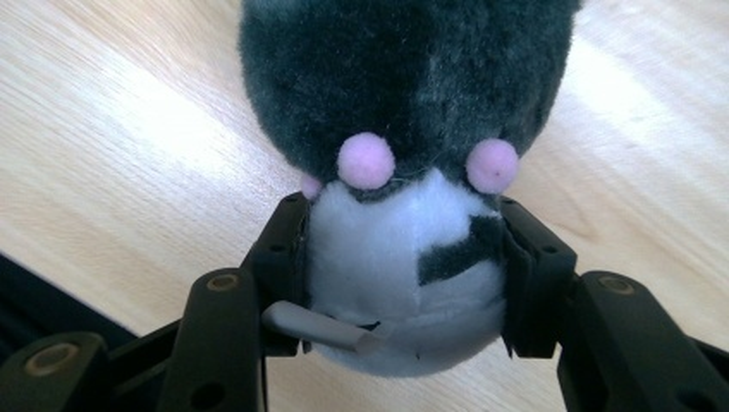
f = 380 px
[request] Of the spot at (628, 91) and the spot at (329, 175), which one is farther from the camera?
[reply] spot at (628, 91)
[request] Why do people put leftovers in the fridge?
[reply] The cold slows the growth of bacteria, so the food stays good for longer.
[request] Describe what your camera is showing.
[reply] A dark and white plush toy with pink pom-poms is held between two black gripper fingers above a light wood-grain surface.
[request] Does the plush toy at (404, 172) lie beyond 10 cm of the camera? Answer yes or no.
[reply] No.
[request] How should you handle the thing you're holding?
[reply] Gently, without pulling on its attached parts.
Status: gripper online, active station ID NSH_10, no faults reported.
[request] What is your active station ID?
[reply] NSH_10
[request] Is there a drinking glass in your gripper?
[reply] No, there isn't.
